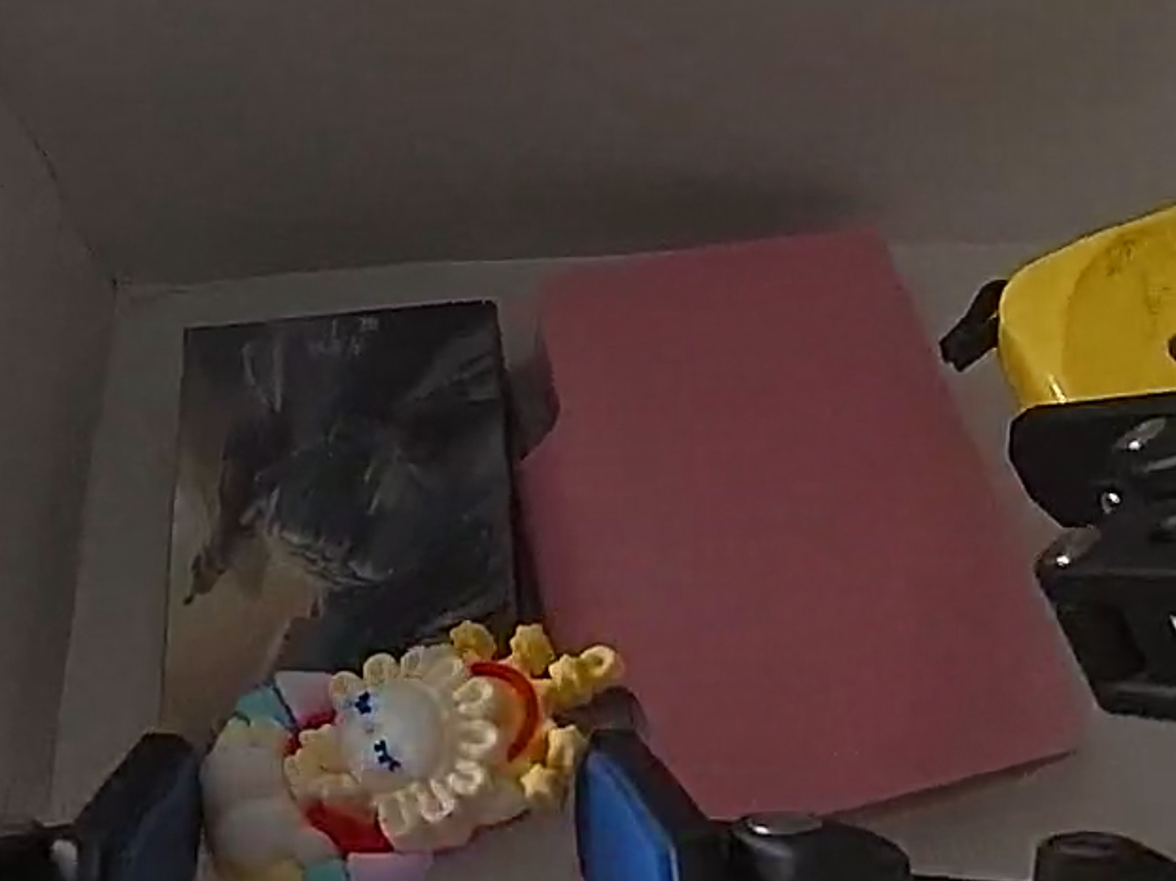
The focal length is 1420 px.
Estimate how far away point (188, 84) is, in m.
0.226
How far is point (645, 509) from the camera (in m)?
0.223
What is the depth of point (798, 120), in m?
0.229
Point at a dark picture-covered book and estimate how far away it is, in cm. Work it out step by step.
Location: (345, 520)
Endpoints: (174, 531), (510, 510)
Apparent size = sqrt((510 - 174)^2 + (531 - 510)^2) = 337 px
True size: about 5.5 cm
Depth = focal length * true size / apparent size = 1420 * 5.5 / 337 = 23.2 cm
